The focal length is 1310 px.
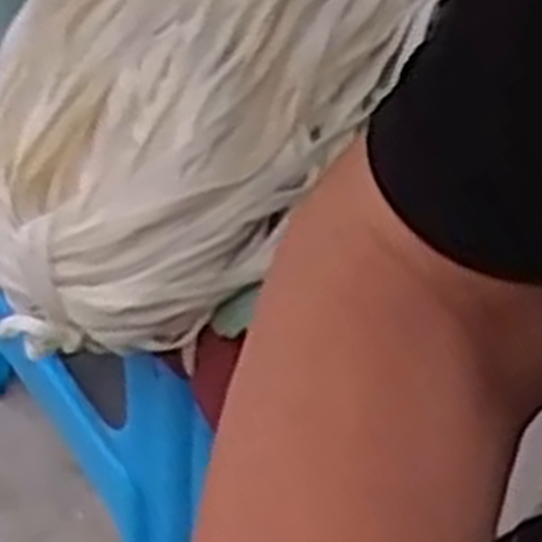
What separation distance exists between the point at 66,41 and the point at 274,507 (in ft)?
1.33

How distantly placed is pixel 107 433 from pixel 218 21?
0.27 m

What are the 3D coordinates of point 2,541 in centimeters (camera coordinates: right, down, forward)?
(-18.9, 18.9, 90.1)

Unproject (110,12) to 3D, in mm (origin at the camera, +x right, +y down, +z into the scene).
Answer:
(-82, -132, 683)

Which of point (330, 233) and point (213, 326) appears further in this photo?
point (213, 326)

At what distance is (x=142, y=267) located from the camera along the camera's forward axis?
60.1 centimetres

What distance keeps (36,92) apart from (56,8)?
0.06 metres

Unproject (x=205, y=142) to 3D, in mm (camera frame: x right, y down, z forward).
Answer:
(-30, -59, 613)

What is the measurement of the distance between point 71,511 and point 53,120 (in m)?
0.37

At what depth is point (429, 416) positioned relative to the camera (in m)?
0.32

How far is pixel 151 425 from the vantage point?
2.398ft

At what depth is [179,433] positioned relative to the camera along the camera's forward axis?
713mm

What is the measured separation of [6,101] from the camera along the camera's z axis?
659mm

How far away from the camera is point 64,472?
935 mm

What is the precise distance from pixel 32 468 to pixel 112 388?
134 mm

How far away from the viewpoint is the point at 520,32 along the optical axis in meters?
0.30

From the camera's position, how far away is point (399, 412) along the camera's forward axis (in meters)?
0.32

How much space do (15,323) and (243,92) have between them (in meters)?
0.16

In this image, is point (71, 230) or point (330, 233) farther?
point (71, 230)

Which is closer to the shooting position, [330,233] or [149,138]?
[330,233]

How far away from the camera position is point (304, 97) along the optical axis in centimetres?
64.8
